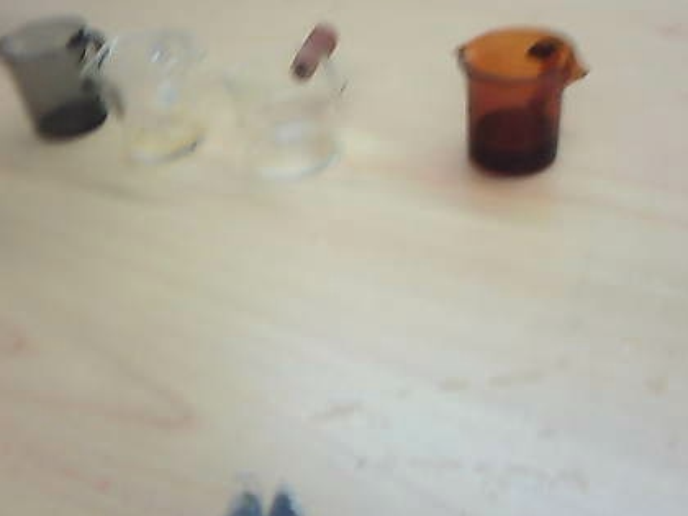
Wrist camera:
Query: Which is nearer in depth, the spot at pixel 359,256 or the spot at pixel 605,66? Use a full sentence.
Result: From the camera's viewpoint, the closer of the spot at pixel 359,256 and the spot at pixel 605,66 is the spot at pixel 359,256.
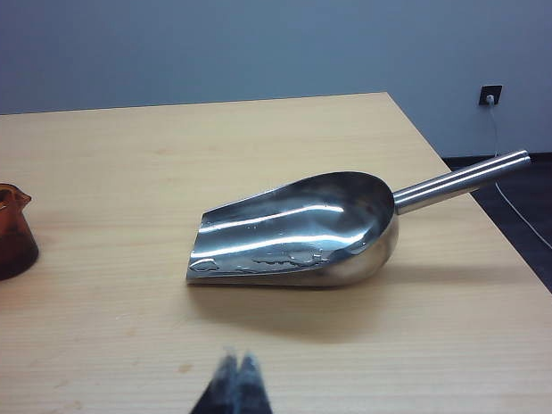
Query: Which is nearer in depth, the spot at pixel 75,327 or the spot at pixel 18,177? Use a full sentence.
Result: From the camera's viewpoint, the closer of the spot at pixel 75,327 and the spot at pixel 18,177 is the spot at pixel 75,327.
